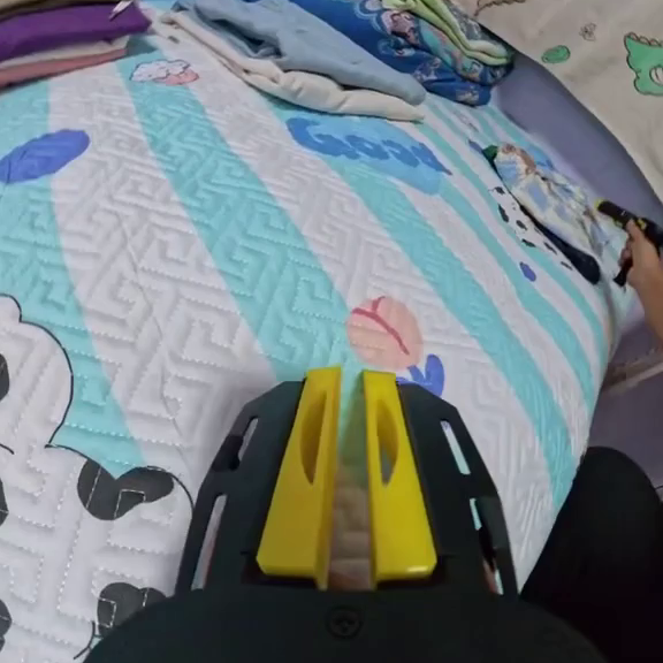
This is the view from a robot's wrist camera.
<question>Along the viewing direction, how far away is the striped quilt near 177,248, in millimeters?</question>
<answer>241 millimeters.</answer>
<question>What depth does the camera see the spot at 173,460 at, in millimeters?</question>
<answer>170 millimeters.</answer>
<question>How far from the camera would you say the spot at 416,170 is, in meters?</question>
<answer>0.489 meters.</answer>
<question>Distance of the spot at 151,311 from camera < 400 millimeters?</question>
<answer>Yes.</answer>
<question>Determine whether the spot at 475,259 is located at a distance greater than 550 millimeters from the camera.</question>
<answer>No.</answer>
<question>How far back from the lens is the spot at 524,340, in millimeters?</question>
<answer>368 millimeters.</answer>
